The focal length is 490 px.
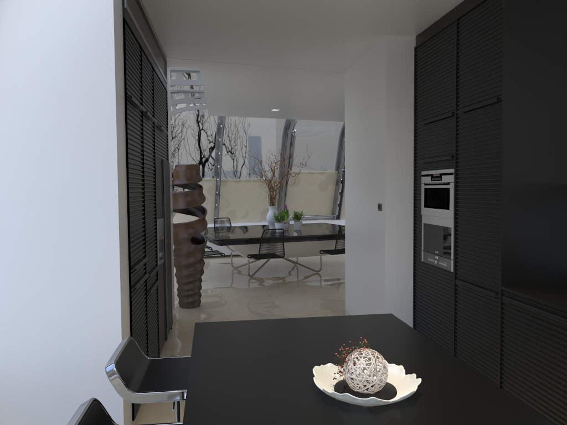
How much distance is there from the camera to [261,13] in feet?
12.8

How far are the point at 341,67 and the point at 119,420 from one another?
14.3 ft

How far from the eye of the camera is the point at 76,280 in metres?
2.76

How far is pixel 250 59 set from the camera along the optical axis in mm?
5285

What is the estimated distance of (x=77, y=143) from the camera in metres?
2.73

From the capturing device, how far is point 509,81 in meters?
3.16

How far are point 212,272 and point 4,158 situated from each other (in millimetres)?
6376

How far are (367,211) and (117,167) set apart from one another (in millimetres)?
2969

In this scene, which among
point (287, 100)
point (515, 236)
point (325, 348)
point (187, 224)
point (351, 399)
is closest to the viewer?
point (351, 399)

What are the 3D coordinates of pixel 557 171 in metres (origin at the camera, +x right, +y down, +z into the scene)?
(1.81, -0.27, 3.24)

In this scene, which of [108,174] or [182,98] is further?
[182,98]

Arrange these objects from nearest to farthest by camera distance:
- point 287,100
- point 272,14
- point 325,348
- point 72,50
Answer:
1. point 325,348
2. point 72,50
3. point 272,14
4. point 287,100

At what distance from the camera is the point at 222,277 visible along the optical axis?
27.5 feet

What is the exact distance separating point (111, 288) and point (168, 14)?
229 centimetres

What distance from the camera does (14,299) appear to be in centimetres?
273

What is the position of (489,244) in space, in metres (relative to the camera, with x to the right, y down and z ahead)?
(1.41, 0.22, 3.37)

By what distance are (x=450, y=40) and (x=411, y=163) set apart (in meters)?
1.15

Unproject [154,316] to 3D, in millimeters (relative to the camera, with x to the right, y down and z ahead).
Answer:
(-1071, 864, 4066)

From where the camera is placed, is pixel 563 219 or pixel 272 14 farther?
pixel 272 14

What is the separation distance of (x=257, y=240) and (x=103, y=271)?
4.90 m

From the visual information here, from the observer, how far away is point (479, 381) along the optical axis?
165 cm

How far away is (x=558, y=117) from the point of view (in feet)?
10.6

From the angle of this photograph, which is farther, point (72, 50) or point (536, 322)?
point (536, 322)
